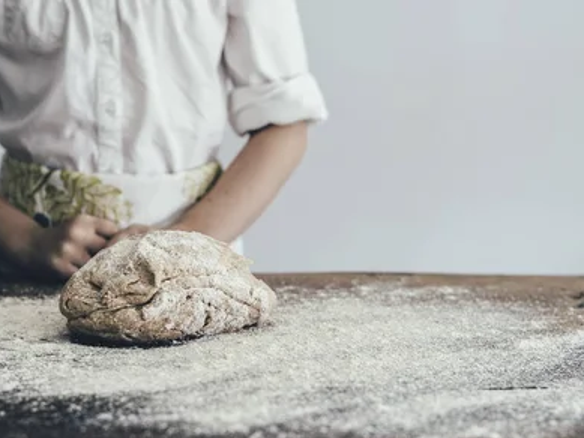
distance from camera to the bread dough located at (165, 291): 170 cm
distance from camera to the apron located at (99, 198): 214 cm
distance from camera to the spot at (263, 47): 222 cm
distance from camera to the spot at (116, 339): 169 cm
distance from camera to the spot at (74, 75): 214 cm
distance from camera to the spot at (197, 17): 218 cm
